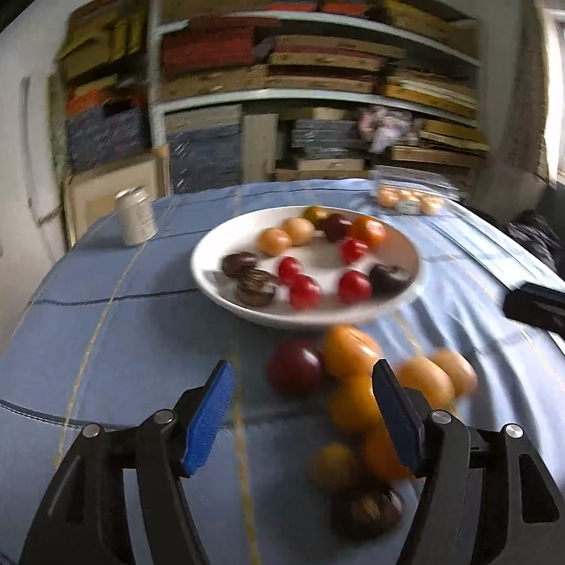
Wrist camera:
farther one between the white can and the dark red plum ... The white can.
width (the dark red plum) ... 3.8 centimetres.
the orange range from camera ... 30.7 centimetres.
